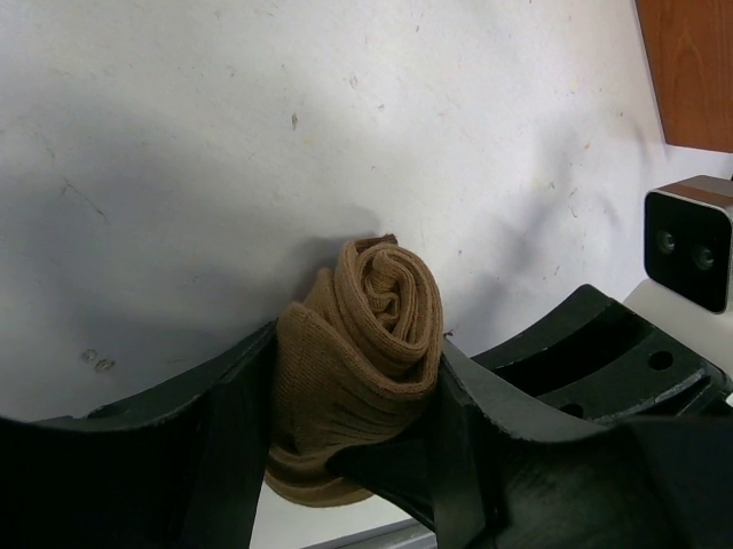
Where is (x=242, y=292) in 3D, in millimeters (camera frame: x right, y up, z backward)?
(-38, -5, -138)

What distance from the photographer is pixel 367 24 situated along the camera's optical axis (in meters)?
0.13

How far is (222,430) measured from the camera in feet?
0.30

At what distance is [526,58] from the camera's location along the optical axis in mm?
191

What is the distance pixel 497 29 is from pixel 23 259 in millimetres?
174

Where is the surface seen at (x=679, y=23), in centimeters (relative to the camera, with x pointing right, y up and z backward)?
(16.8, 13.6, -23.7)

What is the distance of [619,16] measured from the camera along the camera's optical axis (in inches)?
9.08

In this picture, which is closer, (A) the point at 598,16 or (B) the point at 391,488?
(B) the point at 391,488

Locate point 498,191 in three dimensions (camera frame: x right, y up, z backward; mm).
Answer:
(64, 41, -213)

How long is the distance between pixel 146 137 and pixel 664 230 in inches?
7.28

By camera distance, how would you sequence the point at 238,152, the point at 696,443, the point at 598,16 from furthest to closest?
the point at 598,16 > the point at 238,152 > the point at 696,443

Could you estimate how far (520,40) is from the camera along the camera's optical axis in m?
0.18

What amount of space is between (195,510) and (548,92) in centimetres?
22.0

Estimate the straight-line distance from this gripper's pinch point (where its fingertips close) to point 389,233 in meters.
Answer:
0.04

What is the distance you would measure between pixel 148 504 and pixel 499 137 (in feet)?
0.62

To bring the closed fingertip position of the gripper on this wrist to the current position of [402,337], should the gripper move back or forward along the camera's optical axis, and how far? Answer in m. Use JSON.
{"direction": "back", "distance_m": 0.025}

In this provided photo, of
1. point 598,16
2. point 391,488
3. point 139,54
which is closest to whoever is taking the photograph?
point 139,54

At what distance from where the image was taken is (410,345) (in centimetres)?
12.1

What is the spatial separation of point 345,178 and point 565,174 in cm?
16.0

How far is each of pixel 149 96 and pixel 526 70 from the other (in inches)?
6.24

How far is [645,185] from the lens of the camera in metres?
0.35

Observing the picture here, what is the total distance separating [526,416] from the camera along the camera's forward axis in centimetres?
7.3

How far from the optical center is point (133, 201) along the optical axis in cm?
10.8

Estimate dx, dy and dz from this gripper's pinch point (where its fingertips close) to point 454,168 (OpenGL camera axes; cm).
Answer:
(4.3, 6.3, -3.5)

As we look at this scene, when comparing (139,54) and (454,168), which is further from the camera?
(454,168)

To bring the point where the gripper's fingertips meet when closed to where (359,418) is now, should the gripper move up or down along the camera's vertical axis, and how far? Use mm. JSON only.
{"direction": "down", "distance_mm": 22}
